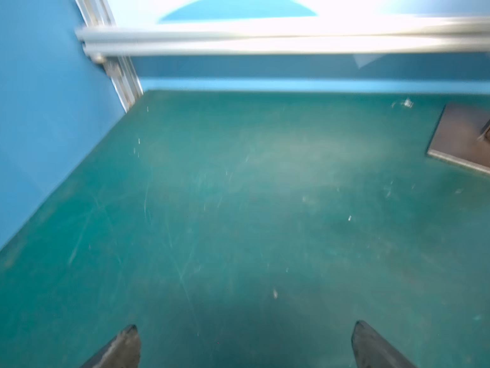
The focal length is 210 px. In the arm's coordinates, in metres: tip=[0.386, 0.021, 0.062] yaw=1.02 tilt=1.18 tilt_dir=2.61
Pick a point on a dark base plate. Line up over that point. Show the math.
Dark base plate: at (471, 154)
Going straight down, the gripper lands at: (249, 348)
Gap right in the picture ≈ 0.250 m
Gap up in the picture ≈ 0.170 m
Picture right, in the arm's axes = (cos(yaw), sin(yaw)) = (cos(1.02), sin(1.02)) = (0.523, 0.852)
Picture up, in the arm's axes = (-sin(yaw), cos(yaw)) = (-0.852, 0.523)
Move = gap right × picture right + gap up × picture up = 0.250 × (0.523, 0.852) + 0.170 × (-0.852, 0.523) = (-0.014, 0.302) m
Target = tip + move = (0.386, 0.021) + (-0.014, 0.302) = (0.372, 0.323) m
Length of the move = √((-0.014)² + 0.302²) = 0.302 m
Lined up to begin with (within 0.02 m)? 0.302 ≥ 0.02, so no
